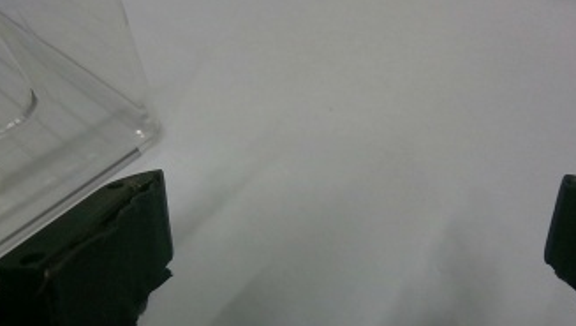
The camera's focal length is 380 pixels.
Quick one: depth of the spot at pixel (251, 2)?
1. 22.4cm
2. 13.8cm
1

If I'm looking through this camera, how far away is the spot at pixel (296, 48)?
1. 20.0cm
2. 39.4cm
1

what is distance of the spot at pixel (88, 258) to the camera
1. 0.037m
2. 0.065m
2

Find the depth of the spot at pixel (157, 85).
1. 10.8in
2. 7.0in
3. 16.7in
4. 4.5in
2

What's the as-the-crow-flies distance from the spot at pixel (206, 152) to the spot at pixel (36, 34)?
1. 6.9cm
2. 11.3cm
2

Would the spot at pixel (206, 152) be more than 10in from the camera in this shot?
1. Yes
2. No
2

